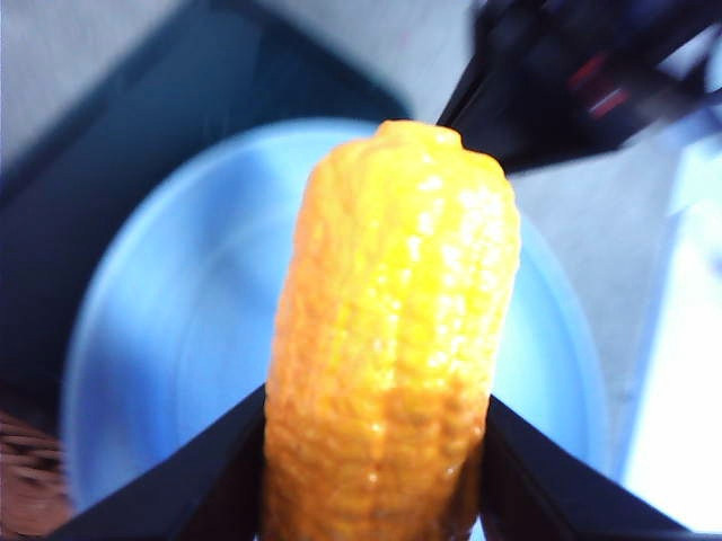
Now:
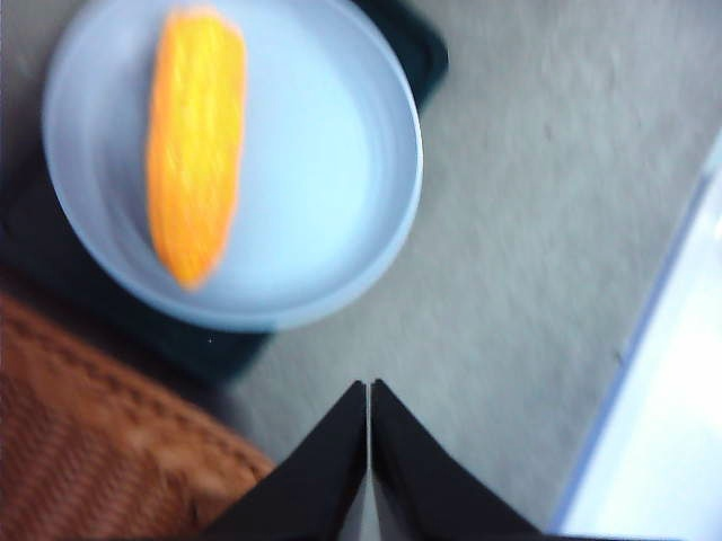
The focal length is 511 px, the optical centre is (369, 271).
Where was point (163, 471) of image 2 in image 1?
out of view
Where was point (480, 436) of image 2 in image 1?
hidden
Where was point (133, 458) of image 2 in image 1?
out of view
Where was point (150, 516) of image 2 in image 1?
out of view
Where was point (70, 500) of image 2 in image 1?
out of view
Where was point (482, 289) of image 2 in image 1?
hidden
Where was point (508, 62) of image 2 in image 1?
hidden
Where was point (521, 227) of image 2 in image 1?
hidden
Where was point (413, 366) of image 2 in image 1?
hidden
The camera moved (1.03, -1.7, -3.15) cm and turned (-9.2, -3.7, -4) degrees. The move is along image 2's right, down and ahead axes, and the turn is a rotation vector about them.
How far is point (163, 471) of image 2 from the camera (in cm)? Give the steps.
Match in image 1: out of view, so can't triangulate
Depth by eye ≈ 27.3 cm
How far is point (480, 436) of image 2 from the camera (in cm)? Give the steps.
Match in image 1: hidden, so can't triangulate
Depth by eye ≈ 33.3 cm
